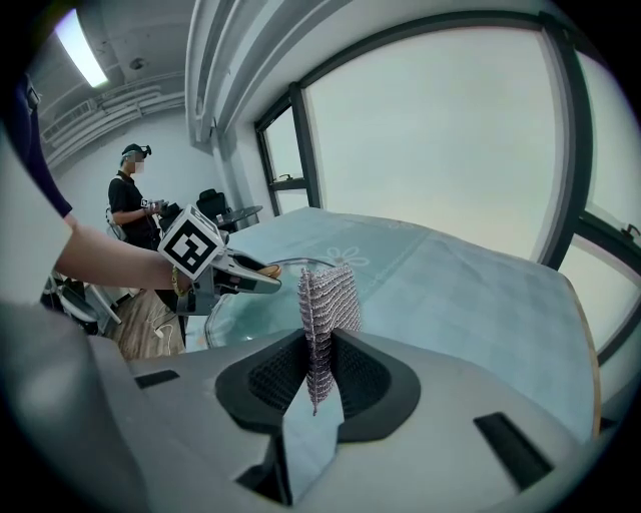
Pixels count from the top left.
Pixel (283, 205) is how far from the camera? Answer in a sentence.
The depth of pixel (283, 205) is 201.3 centimeters.

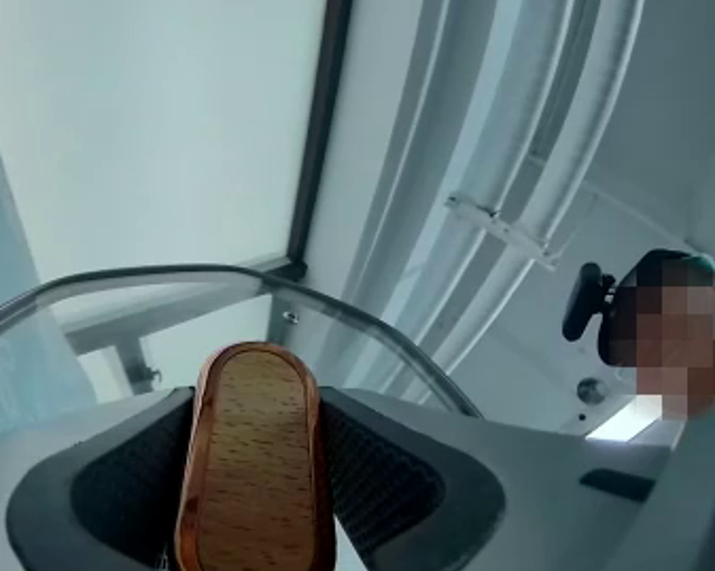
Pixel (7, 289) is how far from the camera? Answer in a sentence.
The depth of pixel (7, 289) is 26.6 centimeters.

